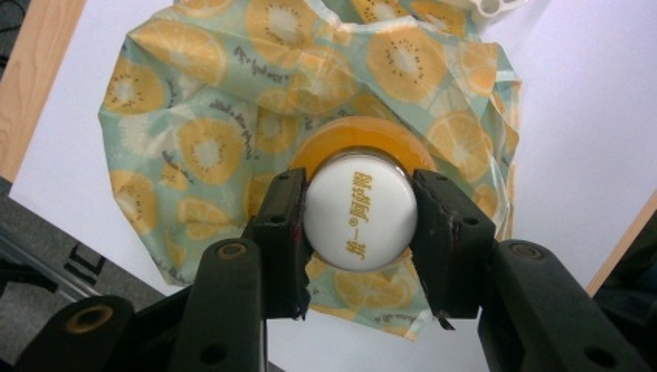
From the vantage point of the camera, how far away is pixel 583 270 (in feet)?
0.880

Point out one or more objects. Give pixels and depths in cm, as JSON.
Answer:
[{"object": "citrus-print cloth", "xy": [217, 117], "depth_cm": 22.3}]

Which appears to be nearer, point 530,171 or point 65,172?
point 530,171

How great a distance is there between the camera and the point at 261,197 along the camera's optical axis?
0.274 metres

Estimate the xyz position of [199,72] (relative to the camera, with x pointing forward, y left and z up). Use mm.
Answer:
(201, 78, 69)

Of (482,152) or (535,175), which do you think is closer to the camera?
(482,152)

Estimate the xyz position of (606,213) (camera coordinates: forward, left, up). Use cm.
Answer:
(26.2, -21.8, -2.1)

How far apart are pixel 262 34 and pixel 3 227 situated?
137.3 cm

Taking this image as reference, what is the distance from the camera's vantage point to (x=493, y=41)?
26.3 centimetres

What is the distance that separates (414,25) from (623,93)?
7.15 inches

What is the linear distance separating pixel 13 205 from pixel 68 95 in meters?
1.102

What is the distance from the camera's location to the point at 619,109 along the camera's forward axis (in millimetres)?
254

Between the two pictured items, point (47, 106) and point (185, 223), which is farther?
point (47, 106)

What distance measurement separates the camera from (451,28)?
9.75 inches

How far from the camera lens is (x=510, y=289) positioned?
6.2cm

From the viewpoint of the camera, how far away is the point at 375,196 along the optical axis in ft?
0.300

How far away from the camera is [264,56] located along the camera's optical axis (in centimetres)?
20.4

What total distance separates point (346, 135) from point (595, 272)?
0.273 metres
